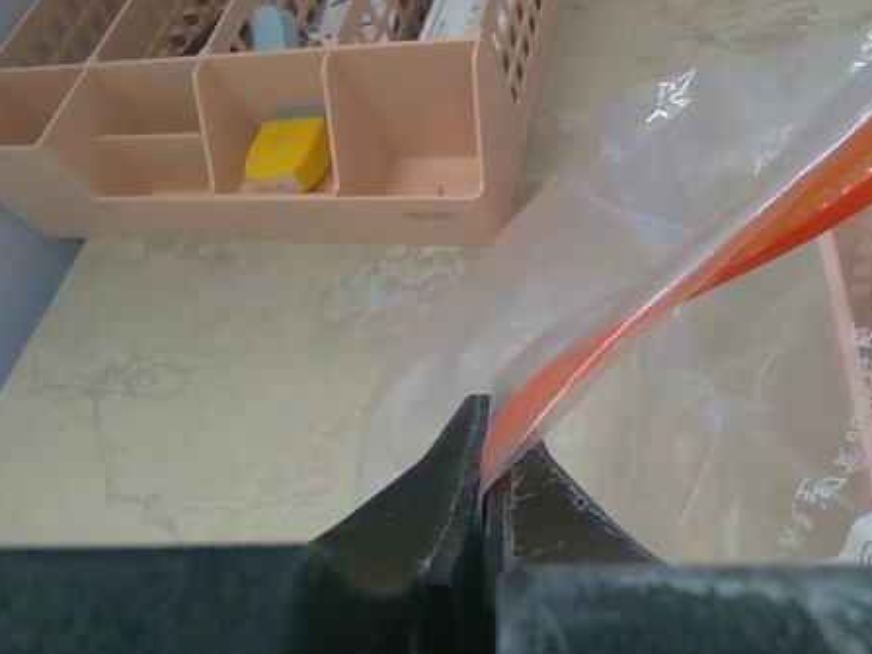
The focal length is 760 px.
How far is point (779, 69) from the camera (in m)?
0.421
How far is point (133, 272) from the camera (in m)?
0.465
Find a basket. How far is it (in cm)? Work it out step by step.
Pixel: (121, 104)
Opposite edges: (18, 25), (553, 25)
Span in pixels = 553 - 18 = 535 px
Actual span ≈ 34.1 cm
Depth = focal length * actual span / span in pixels = 760 * 34.1 / 535 = 48.4 cm
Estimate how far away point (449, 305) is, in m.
0.392
